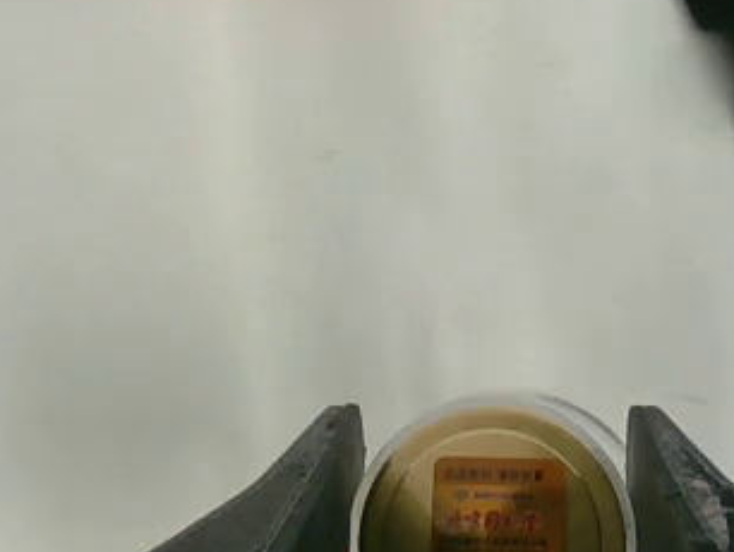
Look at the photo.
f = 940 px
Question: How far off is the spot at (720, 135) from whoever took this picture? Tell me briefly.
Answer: 0.471m or so.

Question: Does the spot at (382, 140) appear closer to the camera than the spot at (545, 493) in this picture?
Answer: No.

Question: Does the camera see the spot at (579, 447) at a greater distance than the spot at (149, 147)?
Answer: No.

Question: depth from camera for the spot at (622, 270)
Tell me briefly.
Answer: It's 0.414m away.

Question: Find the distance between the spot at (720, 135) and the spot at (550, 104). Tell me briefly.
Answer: About 0.118m apart.

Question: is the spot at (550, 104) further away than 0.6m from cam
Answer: No.

